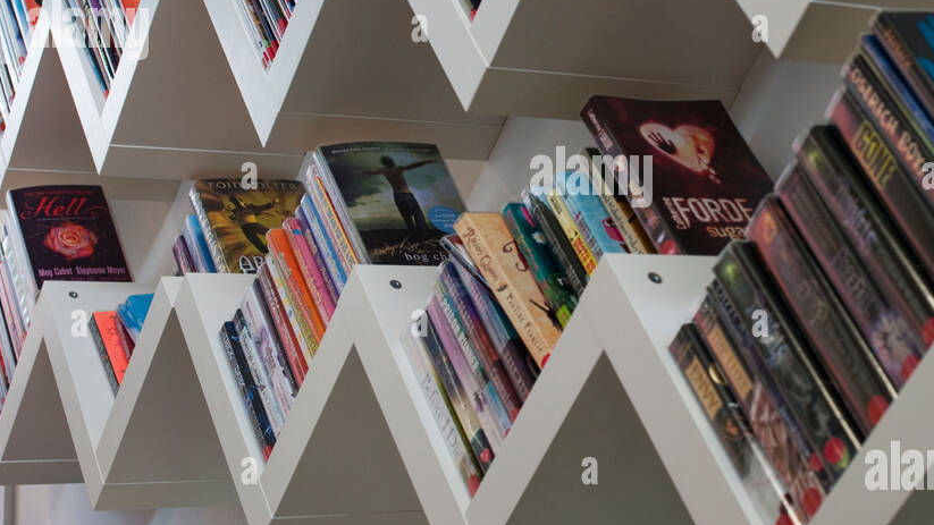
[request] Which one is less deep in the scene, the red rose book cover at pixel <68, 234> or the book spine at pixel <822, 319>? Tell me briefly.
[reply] Closer: the book spine
